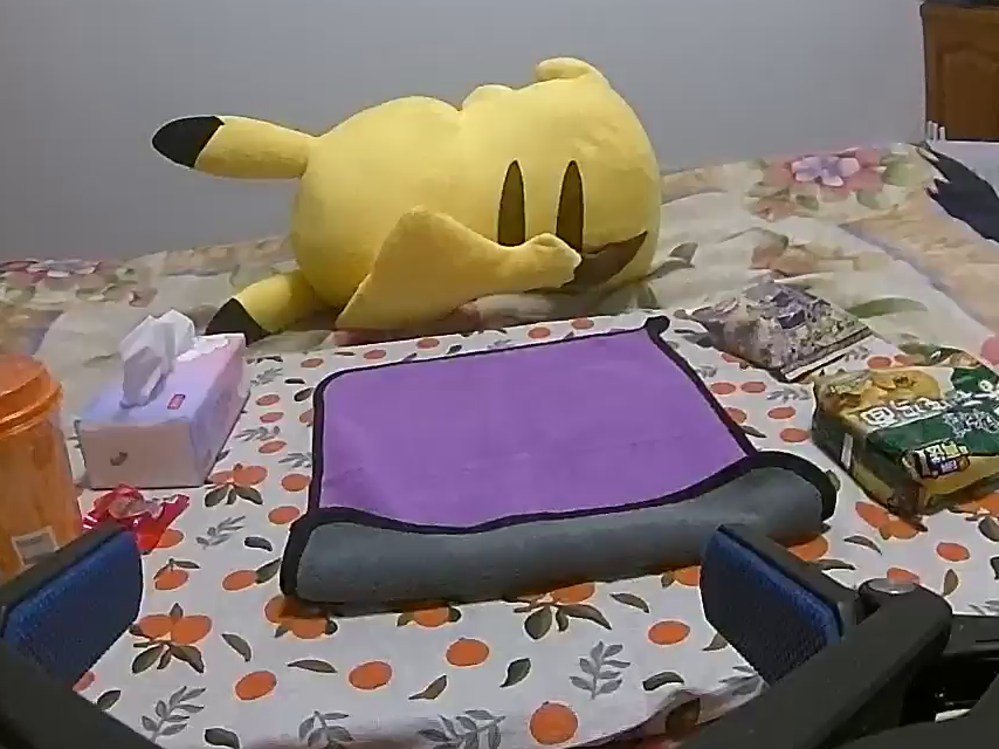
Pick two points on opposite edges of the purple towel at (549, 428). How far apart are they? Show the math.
Actual size ≈ 29.7 cm
Endpoints: (316, 468), (714, 401)
Apparent size = √((714 - 316)² + (468 - 401)²) = 404 px
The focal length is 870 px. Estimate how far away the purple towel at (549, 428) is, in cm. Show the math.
Depth = focal length × actual size / apparent size = 870 × 29.7 / 404 = 64.0 cm
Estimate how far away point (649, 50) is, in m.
1.899
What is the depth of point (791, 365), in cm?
65.3
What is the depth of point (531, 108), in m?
0.897
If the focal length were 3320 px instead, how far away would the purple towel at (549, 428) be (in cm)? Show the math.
Depth = focal length × actual size / apparent size = 3320 × 29.7 / 404 = 244.1 cm
